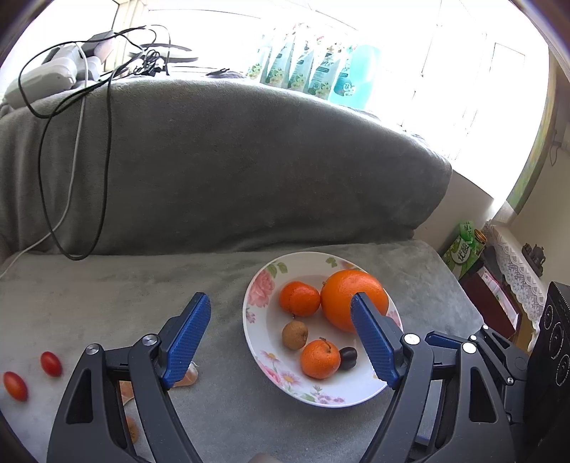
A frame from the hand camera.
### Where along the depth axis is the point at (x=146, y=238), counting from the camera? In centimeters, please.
Looks like 23.8 cm.

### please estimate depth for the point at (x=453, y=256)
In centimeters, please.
Approximately 61.6 cm.

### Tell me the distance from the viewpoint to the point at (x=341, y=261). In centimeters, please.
Maybe 27.0 cm.

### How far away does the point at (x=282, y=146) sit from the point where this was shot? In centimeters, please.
22.3 cm from the camera.

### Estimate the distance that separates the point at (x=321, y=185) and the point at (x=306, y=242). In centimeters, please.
The distance is about 9.5 cm.

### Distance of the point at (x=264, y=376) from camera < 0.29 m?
yes

